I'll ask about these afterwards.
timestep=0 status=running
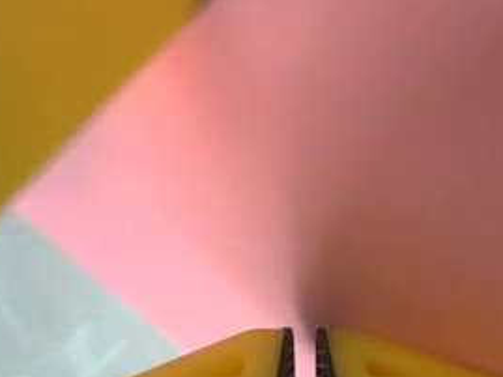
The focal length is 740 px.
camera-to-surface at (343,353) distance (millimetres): 83
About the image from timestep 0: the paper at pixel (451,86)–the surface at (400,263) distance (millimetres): 24
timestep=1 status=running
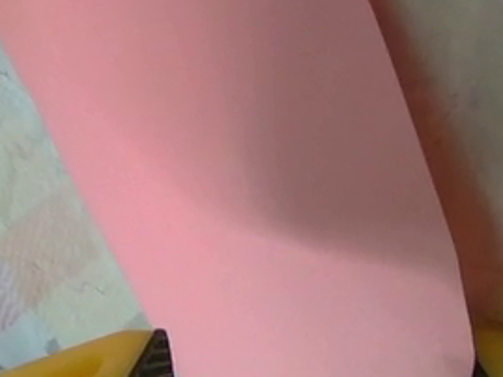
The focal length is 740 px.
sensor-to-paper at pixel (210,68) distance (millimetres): 96
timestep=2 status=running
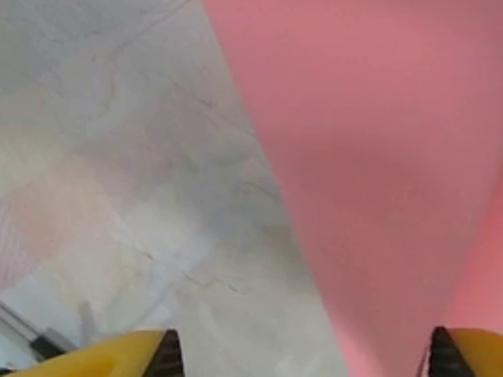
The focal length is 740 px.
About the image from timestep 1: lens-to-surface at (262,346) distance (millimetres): 140
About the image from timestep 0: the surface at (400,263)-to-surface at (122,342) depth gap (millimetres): 60
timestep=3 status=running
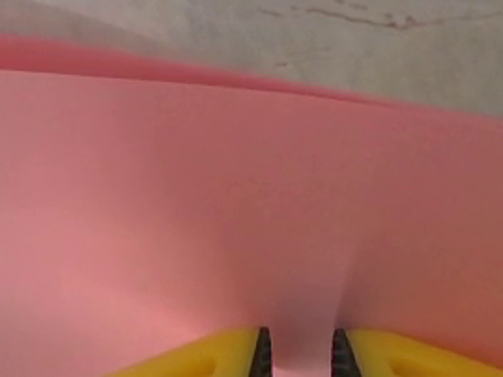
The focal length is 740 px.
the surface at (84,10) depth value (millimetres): 86
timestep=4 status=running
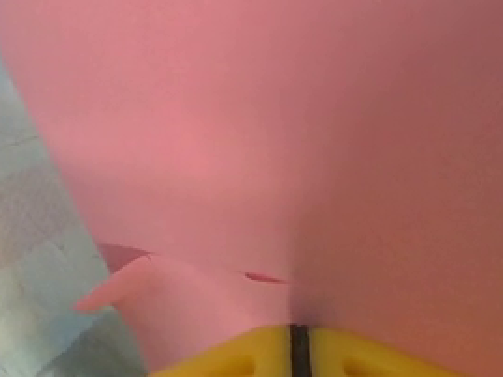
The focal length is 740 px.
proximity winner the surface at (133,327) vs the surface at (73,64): surface at (73,64)
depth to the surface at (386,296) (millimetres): 79
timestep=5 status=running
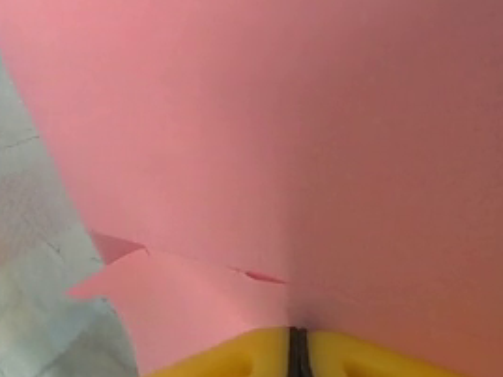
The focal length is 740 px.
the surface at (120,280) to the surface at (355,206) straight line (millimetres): 67
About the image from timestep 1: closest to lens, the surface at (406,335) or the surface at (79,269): surface at (406,335)
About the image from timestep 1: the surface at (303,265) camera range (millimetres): 108
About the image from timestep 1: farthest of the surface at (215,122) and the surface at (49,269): surface at (49,269)
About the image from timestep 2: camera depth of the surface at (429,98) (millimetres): 119
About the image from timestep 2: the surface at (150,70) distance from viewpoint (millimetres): 185
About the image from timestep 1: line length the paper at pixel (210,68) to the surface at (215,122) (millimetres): 10
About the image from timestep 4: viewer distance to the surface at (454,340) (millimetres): 75
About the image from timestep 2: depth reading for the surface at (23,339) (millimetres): 614
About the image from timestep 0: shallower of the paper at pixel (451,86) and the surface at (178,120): paper at pixel (451,86)
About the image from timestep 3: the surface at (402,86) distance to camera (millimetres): 70
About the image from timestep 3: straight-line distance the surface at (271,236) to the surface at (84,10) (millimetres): 35
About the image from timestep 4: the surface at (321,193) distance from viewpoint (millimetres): 79
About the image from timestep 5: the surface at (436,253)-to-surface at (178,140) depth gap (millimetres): 24
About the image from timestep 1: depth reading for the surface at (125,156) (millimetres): 135
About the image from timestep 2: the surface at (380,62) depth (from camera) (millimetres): 123
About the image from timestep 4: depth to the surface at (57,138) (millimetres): 120
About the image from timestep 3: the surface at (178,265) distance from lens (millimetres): 101
